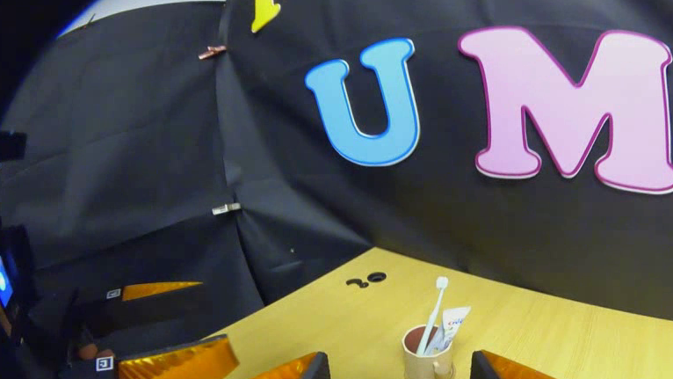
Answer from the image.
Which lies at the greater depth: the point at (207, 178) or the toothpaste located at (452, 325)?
point at (207, 178)
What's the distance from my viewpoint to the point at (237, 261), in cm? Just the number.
102.4
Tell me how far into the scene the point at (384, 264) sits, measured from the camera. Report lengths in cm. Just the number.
82.2
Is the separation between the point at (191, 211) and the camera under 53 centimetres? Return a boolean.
false
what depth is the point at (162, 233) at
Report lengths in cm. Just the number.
85.3
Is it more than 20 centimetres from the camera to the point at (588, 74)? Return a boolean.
true
